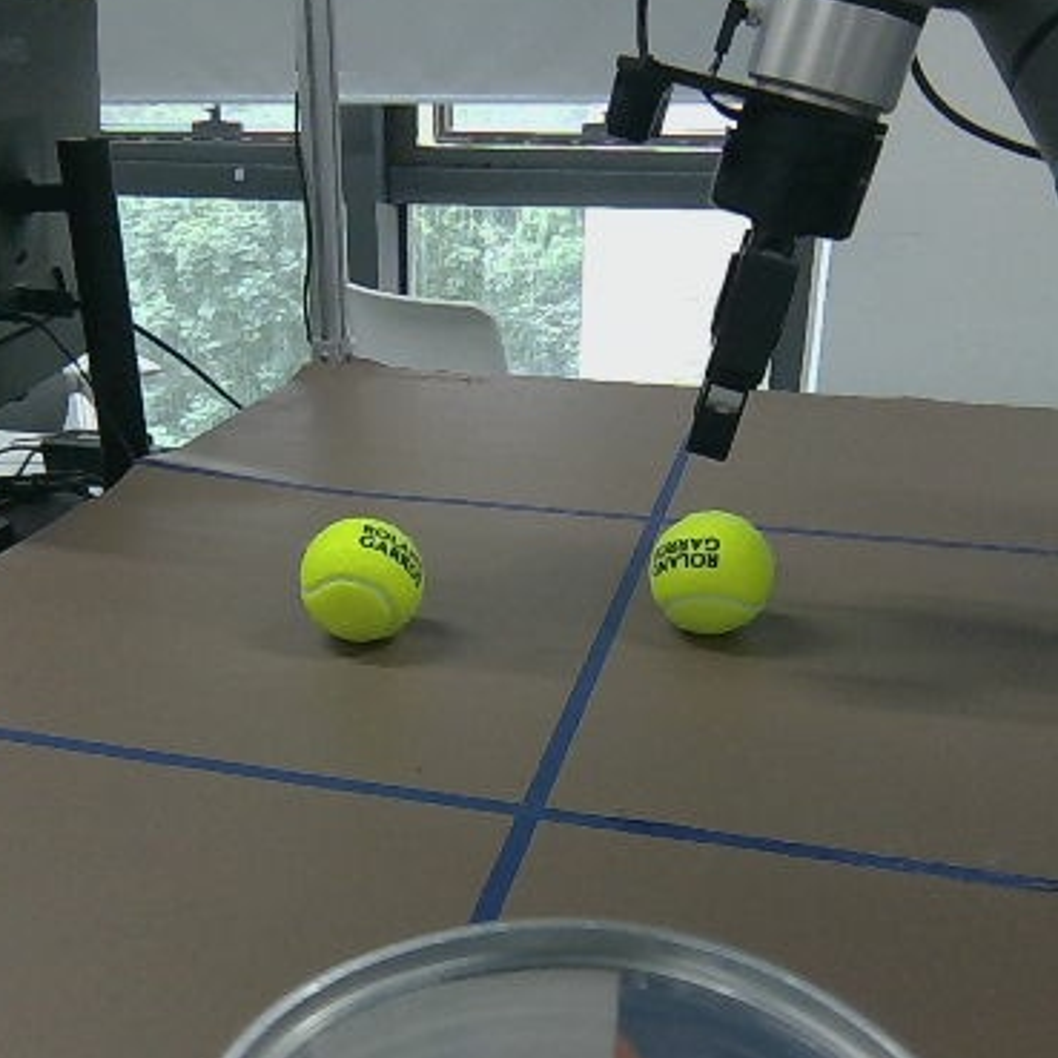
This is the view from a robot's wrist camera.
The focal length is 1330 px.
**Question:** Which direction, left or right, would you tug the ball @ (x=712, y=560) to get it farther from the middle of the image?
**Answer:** Right.

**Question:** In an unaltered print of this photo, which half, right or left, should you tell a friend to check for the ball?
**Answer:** Right.

